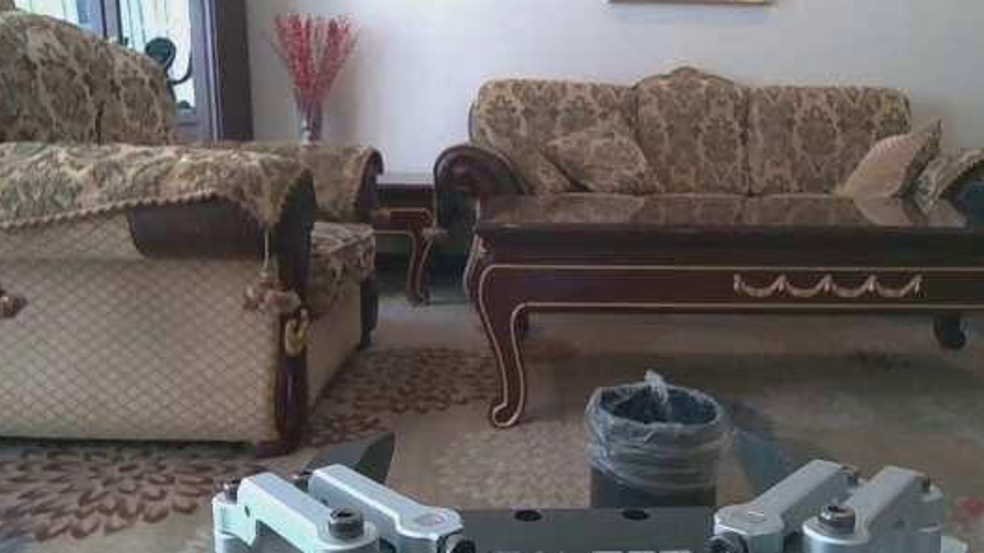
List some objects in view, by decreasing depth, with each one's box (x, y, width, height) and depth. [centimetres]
- patterned throw pillow: [545, 127, 116, 67]; 321.9 cm
- patterned throw pillow: [835, 121, 106, 77]; 308.1 cm
- patterned throw pillow: [500, 142, 73, 52]; 301.7 cm
- wooden side table: [373, 174, 73, 131]; 297.2 cm
- black trash can: [586, 374, 140, 134]; 115.7 cm

